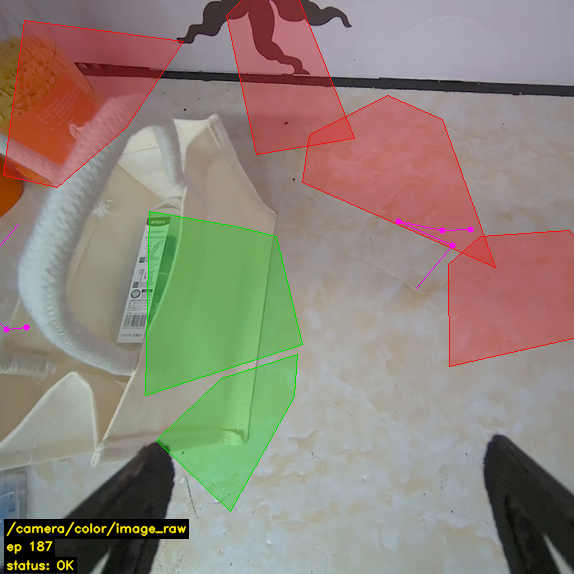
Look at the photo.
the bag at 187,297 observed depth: 231 mm.
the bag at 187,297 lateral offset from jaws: 104 mm left.
